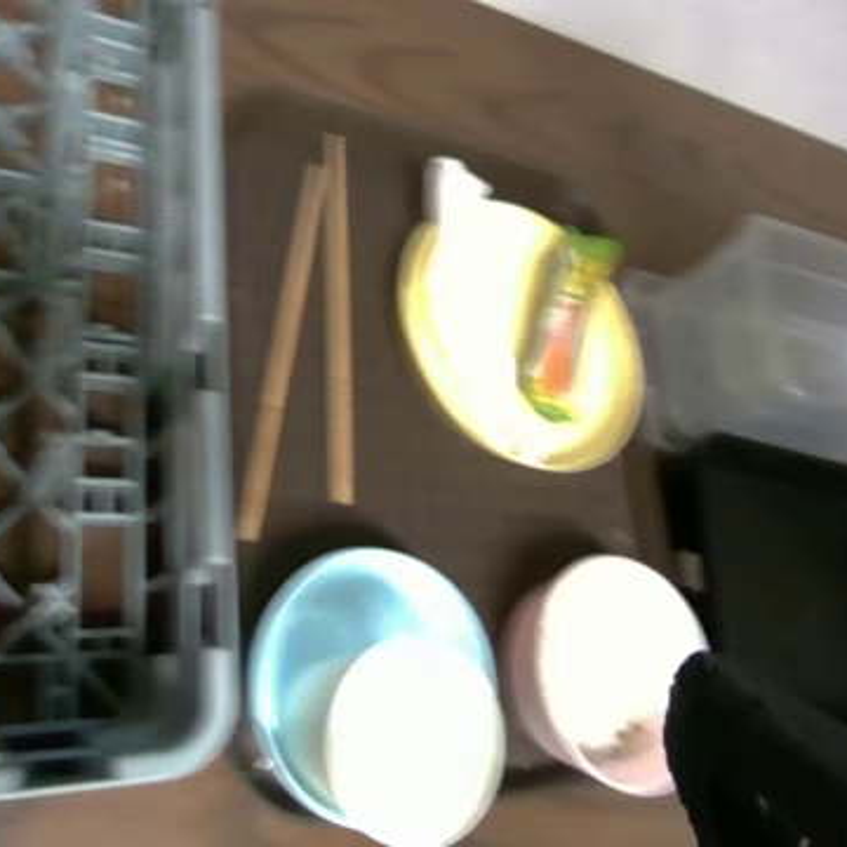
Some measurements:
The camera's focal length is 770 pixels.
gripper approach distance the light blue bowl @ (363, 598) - 23 centimetres
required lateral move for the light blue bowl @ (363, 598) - right
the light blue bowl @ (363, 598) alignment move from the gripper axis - 2 centimetres to the right, then 17 centimetres down
